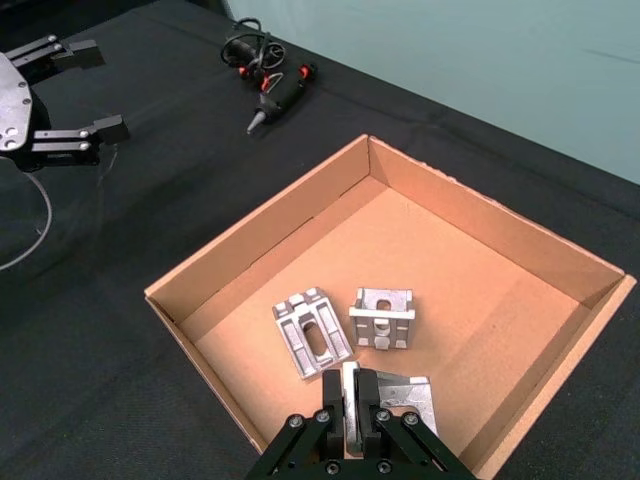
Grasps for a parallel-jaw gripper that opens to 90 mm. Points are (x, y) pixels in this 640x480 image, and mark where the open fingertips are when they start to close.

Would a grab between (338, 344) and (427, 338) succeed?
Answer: Yes

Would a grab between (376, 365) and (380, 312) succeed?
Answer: Yes

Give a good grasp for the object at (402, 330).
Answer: [[340, 333], [423, 345]]

